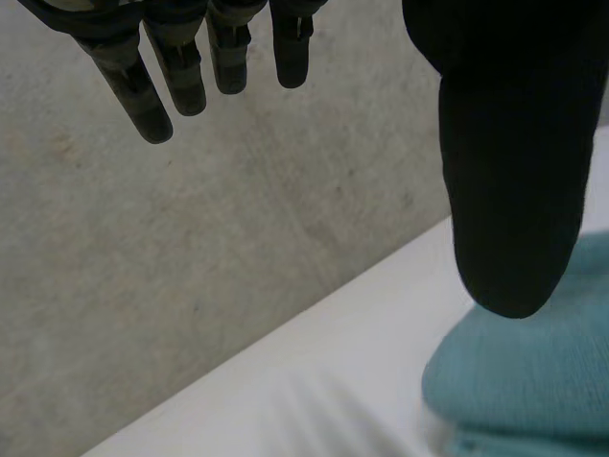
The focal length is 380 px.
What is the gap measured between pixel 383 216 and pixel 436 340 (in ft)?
1.116

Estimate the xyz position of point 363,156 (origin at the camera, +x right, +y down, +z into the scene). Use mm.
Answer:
(105, -130, 677)

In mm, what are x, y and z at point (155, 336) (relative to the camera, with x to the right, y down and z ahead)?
(-231, 168, 581)

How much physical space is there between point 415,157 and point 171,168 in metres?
0.436

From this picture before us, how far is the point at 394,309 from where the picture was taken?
1.581 feet

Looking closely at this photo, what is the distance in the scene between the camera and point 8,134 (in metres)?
0.523

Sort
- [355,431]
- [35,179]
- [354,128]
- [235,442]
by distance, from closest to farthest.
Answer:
[355,431] < [235,442] < [35,179] < [354,128]

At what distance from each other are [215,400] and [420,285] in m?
0.316

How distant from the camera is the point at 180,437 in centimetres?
45.3

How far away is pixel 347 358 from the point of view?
1.415ft

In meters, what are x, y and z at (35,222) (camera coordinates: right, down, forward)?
(-0.384, -0.009, 0.535)

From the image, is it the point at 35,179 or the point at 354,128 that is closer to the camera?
the point at 35,179

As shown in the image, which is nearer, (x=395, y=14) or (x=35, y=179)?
(x=35, y=179)

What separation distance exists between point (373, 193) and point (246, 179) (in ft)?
0.752

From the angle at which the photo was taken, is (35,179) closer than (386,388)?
No

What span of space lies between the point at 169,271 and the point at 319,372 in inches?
11.49

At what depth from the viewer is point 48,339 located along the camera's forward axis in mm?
541

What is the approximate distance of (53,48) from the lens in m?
0.537

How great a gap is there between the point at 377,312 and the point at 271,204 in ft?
0.822

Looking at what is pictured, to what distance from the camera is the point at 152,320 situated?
58.0cm

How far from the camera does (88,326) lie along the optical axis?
1.822 ft

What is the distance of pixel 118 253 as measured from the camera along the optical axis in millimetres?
565

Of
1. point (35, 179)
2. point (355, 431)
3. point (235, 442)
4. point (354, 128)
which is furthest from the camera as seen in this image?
point (354, 128)
